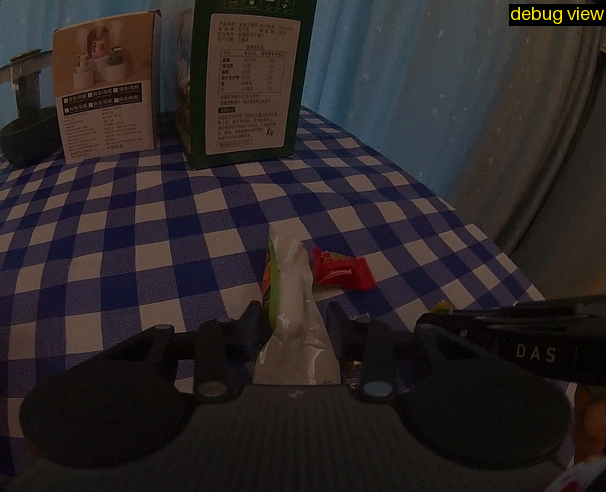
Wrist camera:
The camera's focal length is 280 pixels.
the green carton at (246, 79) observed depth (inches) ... 9.7
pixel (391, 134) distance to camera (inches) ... 26.7
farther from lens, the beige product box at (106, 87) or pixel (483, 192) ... pixel (483, 192)
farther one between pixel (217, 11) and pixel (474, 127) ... pixel (474, 127)
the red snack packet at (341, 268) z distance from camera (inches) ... 7.6
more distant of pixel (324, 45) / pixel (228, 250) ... pixel (324, 45)
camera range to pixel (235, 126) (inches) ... 10.9
